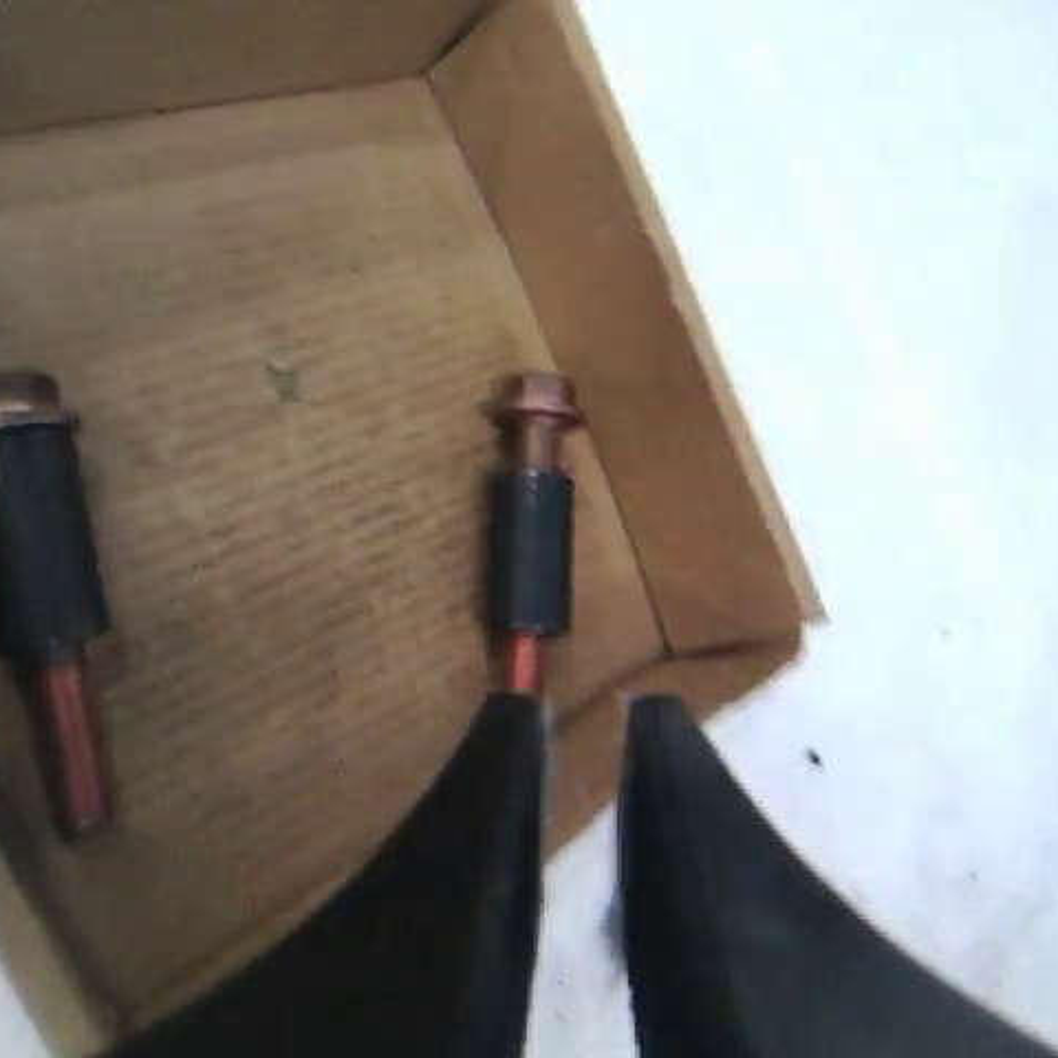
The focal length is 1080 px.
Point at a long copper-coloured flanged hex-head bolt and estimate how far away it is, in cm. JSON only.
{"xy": [534, 408], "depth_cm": 22.7}
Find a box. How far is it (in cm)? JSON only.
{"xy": [274, 225], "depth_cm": 21.3}
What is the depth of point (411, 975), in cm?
6.6
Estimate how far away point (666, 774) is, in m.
0.10
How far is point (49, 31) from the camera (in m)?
0.16
